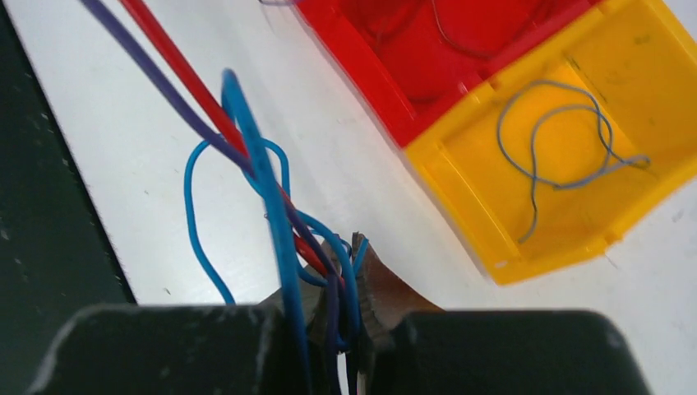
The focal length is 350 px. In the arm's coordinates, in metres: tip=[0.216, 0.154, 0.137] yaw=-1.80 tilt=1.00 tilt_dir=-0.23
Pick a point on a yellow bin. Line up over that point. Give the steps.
Yellow bin: at (575, 222)
Where the gripper would land: (344, 241)
Error right in the image ≈ 0.155 m
Error up in the image ≈ 0.012 m
Image right, in the arm's axes = (cos(yaw), sin(yaw)) = (cos(-1.80), sin(-1.80)) = (-0.227, -0.974)
Image up, in the arm's axes = (-sin(yaw), cos(yaw)) = (0.974, -0.227)
Move = error right × image right + error up × image up = 0.155 × (-0.227, -0.974) + 0.012 × (0.974, -0.227) = (-0.023, -0.154) m
Goal = tip + move = (0.216, 0.154) + (-0.023, -0.154) = (0.193, 0.000) m
Distance to move = √((-0.023)² + (-0.154)²) = 0.156 m
Already lined up (within 0.02 m)? 0.156 ≥ 0.02, so no
